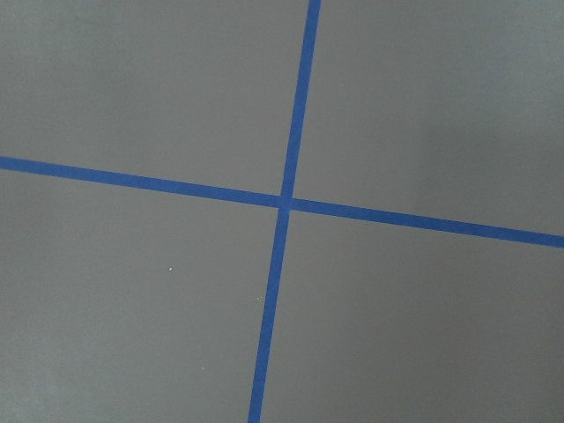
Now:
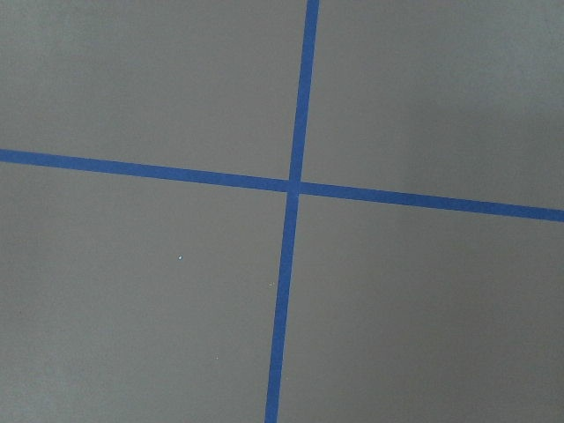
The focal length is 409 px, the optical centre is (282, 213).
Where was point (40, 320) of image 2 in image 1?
[32, 324]
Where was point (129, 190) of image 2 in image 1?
[122, 200]
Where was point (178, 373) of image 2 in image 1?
[164, 381]
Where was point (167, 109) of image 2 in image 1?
[163, 121]
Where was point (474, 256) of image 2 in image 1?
[462, 278]
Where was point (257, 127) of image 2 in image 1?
[251, 142]
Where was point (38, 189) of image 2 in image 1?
[33, 196]
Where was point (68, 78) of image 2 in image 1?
[66, 87]
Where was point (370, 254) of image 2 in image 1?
[358, 272]
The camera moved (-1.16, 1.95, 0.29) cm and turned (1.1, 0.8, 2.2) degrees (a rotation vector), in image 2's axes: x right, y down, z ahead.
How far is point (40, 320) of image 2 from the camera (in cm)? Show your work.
Match in image 1: (32, 324)
Lens distortion: small
Without the rotation = (32, 324) rotated by (-1.1, -0.8, -2.2) degrees = (27, 343)
Shift in y = 343 - 320 = 23 px
Pixels from centre = 343 - 213 = 130 px
Depth = (focal length · move down - pixels from centre · move ahead) / shift = (409 · 1.95 - 130 · 0.29) / 23 = (797.55 - 37.7) / 23 = 759.85 / 23 = 33.0 cm
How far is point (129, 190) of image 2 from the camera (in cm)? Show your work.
Match in image 1: (122, 200)
Lens distortion: small
Without the rotation = (122, 200) rotated by (-1.1, -0.8, -2.2) degrees = (115, 214)
Shift in y = 214 - 190 = 24 px
Pixels from centre = 214 - 213 = 1 px
Depth = (focal length · move down - pixels from centre · move ahead) / shift = (409 · 1.95 - 1 · 0.29) / 24 = (797.55 - 0.29) / 24 = 797.26 / 24 = 33.2 cm
